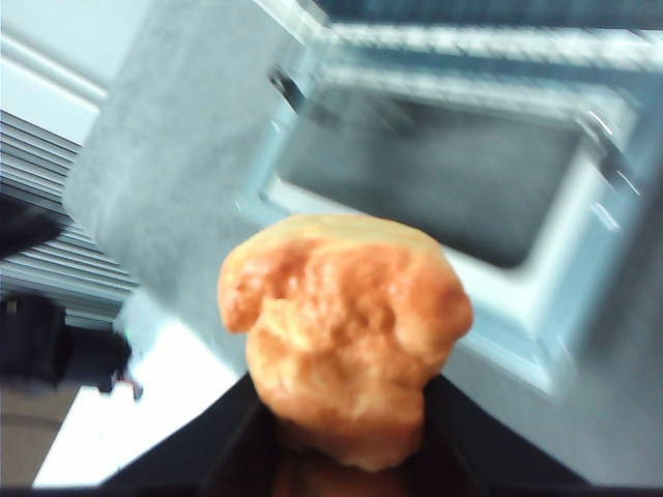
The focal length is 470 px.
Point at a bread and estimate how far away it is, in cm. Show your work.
Pixel: (347, 331)
Opposite edges: (220, 278), (437, 372)
Apparent size = sqrt((437 - 220)^2 + (372 - 278)^2) = 236 px
Real size: about 4.5 cm
Depth = focal length * real size / apparent size = 470 * 4.5 / 236 = 9.0 cm
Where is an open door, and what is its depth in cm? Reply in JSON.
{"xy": [518, 301], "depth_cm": 27.8}
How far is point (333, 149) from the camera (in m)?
0.417
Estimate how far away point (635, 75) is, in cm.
24.7
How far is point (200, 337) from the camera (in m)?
0.454
